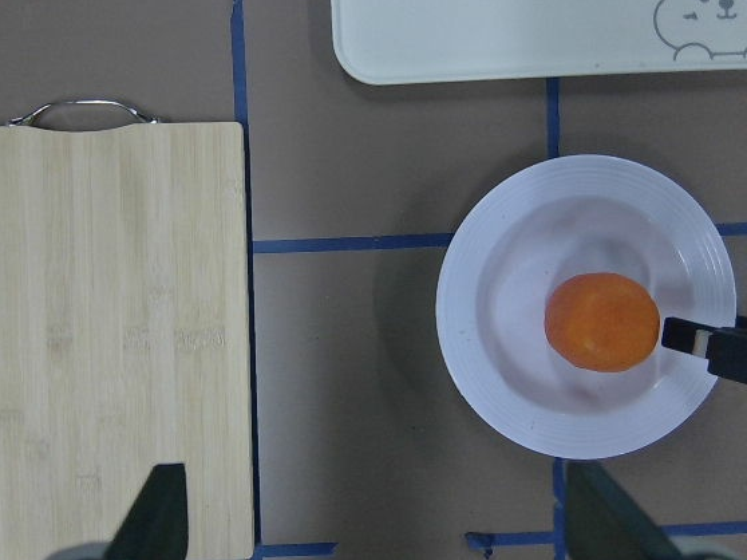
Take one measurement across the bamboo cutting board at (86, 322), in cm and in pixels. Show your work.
True size ≈ 31.1 cm
Edge pixels: (82, 133), (92, 540)
Size in the image = √((92 − 82)² + (540 − 133)²) = 407 px
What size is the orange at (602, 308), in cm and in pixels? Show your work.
True size ≈ 6.7 cm
Edge pixels: (602, 273), (602, 371)
Size in the image = 371 − 273 = 98 px
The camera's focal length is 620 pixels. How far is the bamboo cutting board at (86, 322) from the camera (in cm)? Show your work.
Distance from the camera = focal length × true size ÷ size in the image = 620 × 31.1 ÷ 407 = 47.4 cm
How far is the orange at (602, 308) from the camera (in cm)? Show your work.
Distance from the camera = focal length × true size ÷ size in the image = 620 × 6.7 ÷ 98 = 42.4 cm
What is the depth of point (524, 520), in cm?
49.3
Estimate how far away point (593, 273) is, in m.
0.451
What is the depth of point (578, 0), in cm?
48.0
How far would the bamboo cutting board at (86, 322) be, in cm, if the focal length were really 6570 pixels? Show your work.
Distance from the camera = focal length × true size ÷ size in the image = 6570 × 31.1 ÷ 407 = 502.0 cm
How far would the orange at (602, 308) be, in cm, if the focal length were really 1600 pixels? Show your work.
Distance from the camera = focal length × true size ÷ size in the image = 1600 × 6.7 ÷ 98 = 109.4 cm
